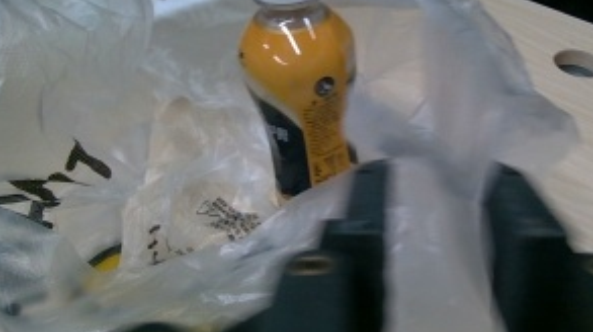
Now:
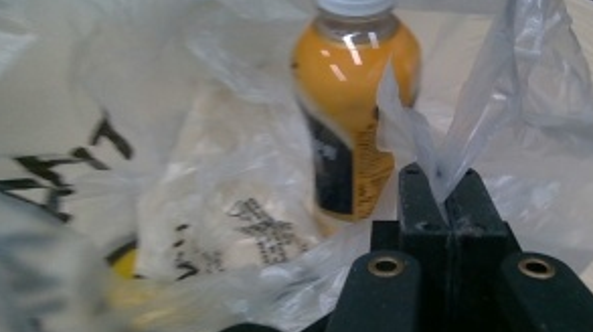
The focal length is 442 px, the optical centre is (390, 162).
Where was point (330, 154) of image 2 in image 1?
[283, 137]
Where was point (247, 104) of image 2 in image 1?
[209, 112]
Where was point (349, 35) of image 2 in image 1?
[285, 21]
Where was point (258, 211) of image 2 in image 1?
[225, 208]
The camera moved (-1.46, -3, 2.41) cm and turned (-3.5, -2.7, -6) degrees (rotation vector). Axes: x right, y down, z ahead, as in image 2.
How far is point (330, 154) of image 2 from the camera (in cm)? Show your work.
Match in image 1: (283, 137)
Lens distortion: small
Corrected for the turn = (283, 137) rotated by (3.5, 2.7, 6) degrees = (309, 100)
Disparity in y = 100 − 154 = -54 px
Pixels from centre = 100 − 162 = -62 px
Depth = (focal length × move down − pixels from centre × move ahead) ÷ disparity = (442 × (-3) − (-62) × 2.41) ÷ (-54) = (-1326 − (-149.42)) ÷ (-54) = -1176.58 ÷ (-54) = 21.8 cm
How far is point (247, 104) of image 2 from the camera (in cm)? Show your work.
Match in image 1: (209, 112)
Lens distortion: small
Corrected for the turn = (209, 112) rotated by (3.5, 2.7, 6) degrees = (239, 68)
Disparity in y = 68 − 104 = -36 px
Pixels from centre = 68 − 162 = -94 px
Depth = (focal length × move down − pixels from centre × move ahead) ÷ disparity = (442 × (-3) − (-94) × 2.41) ÷ (-36) = (-1326 − (-226.54)) ÷ (-36) = -1099.46 ÷ (-36) = 30.5 cm
